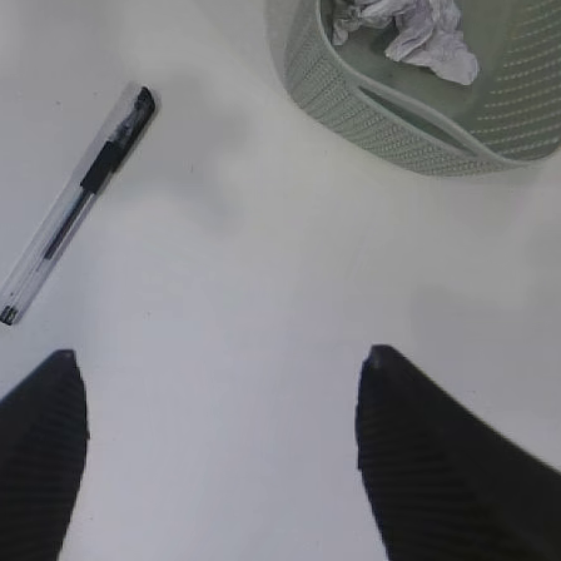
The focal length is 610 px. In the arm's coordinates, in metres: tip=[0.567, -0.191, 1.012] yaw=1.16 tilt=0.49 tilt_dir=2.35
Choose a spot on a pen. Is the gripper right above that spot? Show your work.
Pen: pixel (74, 203)
Spot straight below the gripper: (131, 292)
Error right in the picture ≈ -0.030 m
Error up in the picture ≈ 0.050 m
Picture right, in the arm's axes = (cos(yaw), sin(yaw)) = (cos(1.16), sin(1.16)) = (0.399, 0.917)
Picture up, in the arm's axes = (-sin(yaw), cos(yaw)) = (-0.917, 0.399)
Move = error right × picture right + error up × picture up = -0.030 × (0.399, 0.917) + 0.050 × (-0.917, 0.399) = (-0.058, -0.008) m
Goal = tip + move = (0.567, -0.191) + (-0.058, -0.008) = (0.509, -0.199) m
Length of the move = √((-0.058)² + (-0.008)²) = 0.059 m
Lined up (within 0.02 m)? 0.059 ≥ 0.02, so no
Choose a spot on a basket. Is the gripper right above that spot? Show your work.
Basket: pixel (412, 134)
Spot straight below the gripper: (131, 292)
Error right in the picture ≈ 0.136 m
Error up in the picture ≈ 0.082 m
Picture right, in the arm's axes = (cos(yaw), sin(yaw)) = (cos(1.16), sin(1.16)) = (0.399, 0.917)
Picture up, in the arm's axes = (-sin(yaw), cos(yaw)) = (-0.917, 0.399)
Move = error right × picture right + error up × picture up = 0.136 × (0.399, 0.917) + 0.082 × (-0.917, 0.399) = (-0.021, 0.157) m
Goal = tip + move = (0.567, -0.191) + (-0.021, 0.157) = (0.546, -0.034) m
Length of the move = √((-0.021)² + 0.157²) = 0.158 m
Lined up (within 0.02 m)? 0.158 ≥ 0.02, so no
